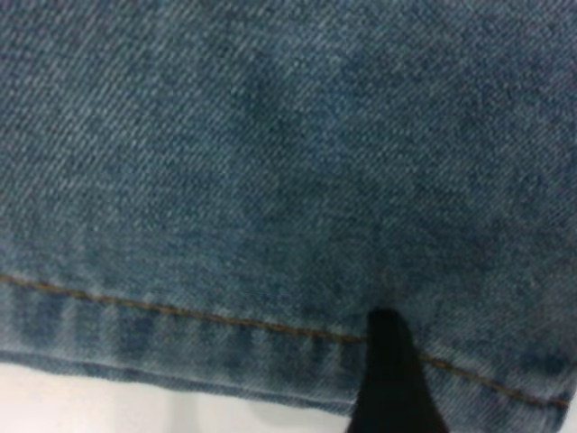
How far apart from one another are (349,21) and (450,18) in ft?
0.061

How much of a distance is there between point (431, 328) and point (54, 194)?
83 mm

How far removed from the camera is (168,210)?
0.111 metres

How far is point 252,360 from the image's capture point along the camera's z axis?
0.123 meters

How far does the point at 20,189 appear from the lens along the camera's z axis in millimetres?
108

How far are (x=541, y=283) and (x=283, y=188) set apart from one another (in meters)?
0.060

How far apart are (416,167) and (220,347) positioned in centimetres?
5.8

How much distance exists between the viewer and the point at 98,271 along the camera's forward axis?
0.386 ft

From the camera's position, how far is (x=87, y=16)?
98 mm

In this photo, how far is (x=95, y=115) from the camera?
105 mm

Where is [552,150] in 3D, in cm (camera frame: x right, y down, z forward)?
(5.1, -1.4, 11.1)

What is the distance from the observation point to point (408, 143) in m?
0.109

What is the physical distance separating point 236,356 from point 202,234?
0.098 feet

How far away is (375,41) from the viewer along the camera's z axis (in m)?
0.103

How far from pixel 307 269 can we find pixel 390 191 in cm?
2.4

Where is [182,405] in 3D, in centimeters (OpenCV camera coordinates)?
(-2.6, 4.3, 13.1)

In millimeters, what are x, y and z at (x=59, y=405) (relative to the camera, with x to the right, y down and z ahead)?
(-54, 43, 129)

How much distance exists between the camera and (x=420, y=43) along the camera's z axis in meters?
0.103
